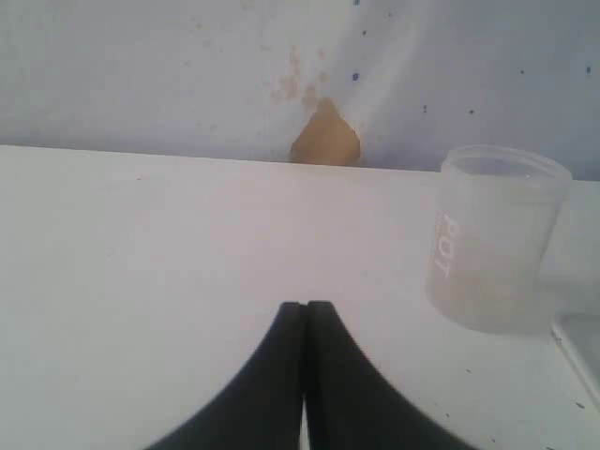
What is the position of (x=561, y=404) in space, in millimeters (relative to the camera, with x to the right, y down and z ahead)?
(191, 145, 338)

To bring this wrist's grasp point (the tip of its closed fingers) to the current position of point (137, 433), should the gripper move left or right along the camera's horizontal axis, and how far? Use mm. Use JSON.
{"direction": "left", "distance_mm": 107}

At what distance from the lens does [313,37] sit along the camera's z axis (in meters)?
0.686

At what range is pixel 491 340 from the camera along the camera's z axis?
394 mm

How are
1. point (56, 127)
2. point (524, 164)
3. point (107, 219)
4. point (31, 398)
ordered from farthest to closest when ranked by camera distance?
1. point (56, 127)
2. point (107, 219)
3. point (524, 164)
4. point (31, 398)

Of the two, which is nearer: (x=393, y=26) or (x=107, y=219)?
(x=107, y=219)

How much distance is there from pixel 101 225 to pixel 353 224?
296 millimetres

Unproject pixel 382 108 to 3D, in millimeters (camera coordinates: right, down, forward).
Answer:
(134, -152, 731)

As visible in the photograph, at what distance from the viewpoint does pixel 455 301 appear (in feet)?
1.333

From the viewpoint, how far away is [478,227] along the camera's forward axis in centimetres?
35.8

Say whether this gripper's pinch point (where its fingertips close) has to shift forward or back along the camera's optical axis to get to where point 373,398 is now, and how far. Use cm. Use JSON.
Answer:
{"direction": "back", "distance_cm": 4.6}

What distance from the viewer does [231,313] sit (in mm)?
412

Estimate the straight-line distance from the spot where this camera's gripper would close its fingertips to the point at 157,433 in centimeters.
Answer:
24.0

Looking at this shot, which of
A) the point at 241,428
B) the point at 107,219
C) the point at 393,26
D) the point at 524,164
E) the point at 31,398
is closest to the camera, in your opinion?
the point at 241,428

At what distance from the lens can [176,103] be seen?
0.745 meters

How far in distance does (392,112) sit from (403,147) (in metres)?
0.063

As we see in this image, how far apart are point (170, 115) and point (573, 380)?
64.3 cm

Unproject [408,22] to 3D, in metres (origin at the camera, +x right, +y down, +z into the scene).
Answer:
(0.158, -0.261, 0.666)

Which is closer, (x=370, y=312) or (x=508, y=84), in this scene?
(x=370, y=312)

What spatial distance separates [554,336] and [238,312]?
0.899 feet

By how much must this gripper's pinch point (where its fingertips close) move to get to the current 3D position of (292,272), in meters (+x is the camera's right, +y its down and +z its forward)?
(-0.007, 0.038, 0.350)

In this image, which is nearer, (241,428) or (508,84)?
(241,428)

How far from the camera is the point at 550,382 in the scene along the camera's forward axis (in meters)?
0.356

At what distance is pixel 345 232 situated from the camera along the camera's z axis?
0.546 metres

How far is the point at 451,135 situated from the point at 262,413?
73.4cm

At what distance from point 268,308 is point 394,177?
0.355m

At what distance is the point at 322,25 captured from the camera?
0.678 metres
